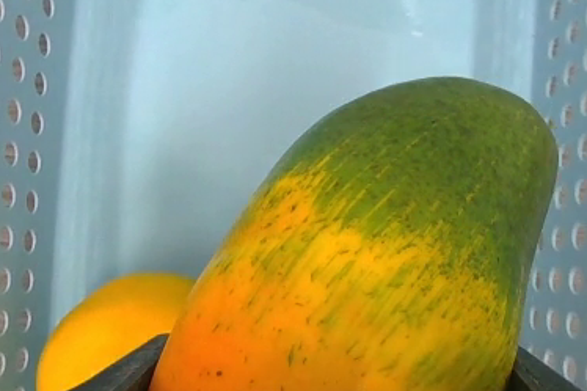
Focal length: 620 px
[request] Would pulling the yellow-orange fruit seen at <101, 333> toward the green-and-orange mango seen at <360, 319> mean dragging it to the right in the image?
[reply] yes
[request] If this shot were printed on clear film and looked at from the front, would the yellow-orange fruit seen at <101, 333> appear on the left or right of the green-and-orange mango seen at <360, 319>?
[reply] left
